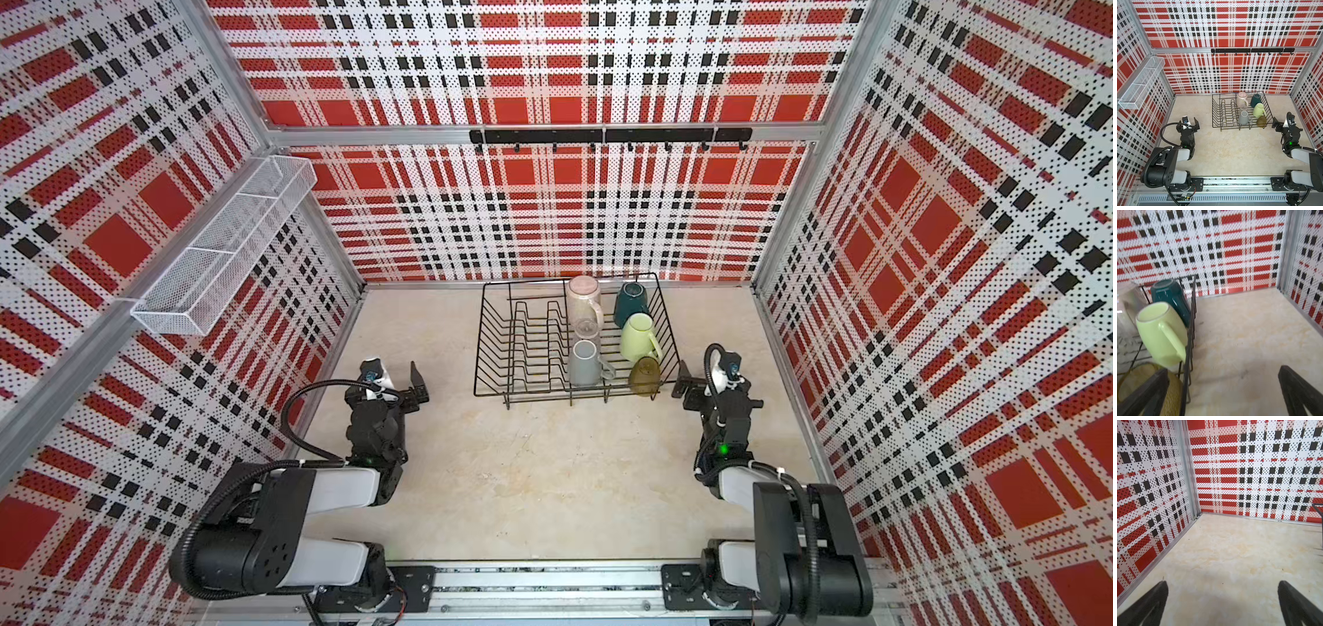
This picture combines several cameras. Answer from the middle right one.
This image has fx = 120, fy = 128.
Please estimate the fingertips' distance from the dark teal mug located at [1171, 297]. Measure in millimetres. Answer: 227 mm
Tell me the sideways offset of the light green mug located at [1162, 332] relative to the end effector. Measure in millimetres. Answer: left 103 mm
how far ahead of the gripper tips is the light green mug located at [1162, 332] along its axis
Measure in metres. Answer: 0.099 m
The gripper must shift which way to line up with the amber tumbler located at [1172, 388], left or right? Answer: left
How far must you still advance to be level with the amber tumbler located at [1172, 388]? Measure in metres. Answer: 0.039 m
